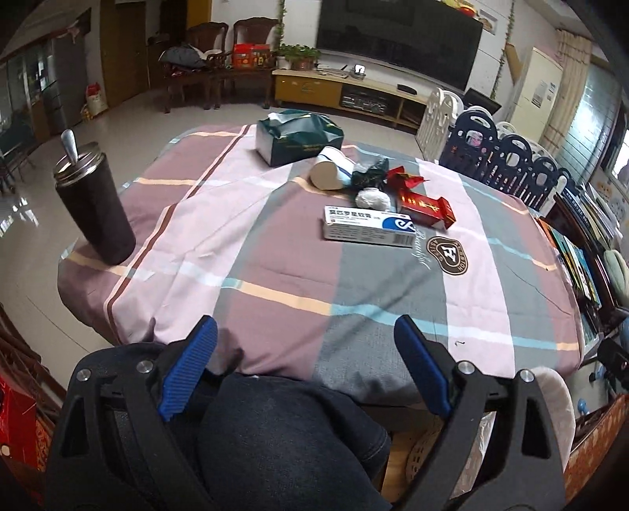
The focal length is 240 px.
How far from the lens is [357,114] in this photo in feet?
7.044

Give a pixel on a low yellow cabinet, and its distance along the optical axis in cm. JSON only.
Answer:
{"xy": [310, 89], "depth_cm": 189.2}

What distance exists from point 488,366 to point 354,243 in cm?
25.5

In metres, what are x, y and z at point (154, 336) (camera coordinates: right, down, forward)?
(-0.156, 0.087, 0.205)

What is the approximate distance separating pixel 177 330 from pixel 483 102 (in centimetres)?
310.3

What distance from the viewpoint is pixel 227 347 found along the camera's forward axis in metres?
0.212

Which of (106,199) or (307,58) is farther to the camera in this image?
(307,58)

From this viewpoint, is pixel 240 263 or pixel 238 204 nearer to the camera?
pixel 240 263

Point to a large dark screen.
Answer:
(397, 35)

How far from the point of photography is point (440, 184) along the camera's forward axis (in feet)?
1.574

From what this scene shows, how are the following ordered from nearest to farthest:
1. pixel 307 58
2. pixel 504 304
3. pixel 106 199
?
pixel 106 199 < pixel 504 304 < pixel 307 58

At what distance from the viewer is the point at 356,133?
1.841 meters

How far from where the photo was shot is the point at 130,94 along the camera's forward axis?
2.698 meters

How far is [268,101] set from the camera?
2.022 m

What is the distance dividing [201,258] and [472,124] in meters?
1.710

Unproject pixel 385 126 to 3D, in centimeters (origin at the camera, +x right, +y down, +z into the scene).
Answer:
(79.9, -126.0, 208.2)

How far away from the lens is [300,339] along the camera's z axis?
0.753 ft

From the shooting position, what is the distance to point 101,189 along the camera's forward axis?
0.194 metres

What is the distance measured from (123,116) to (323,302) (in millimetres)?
3600
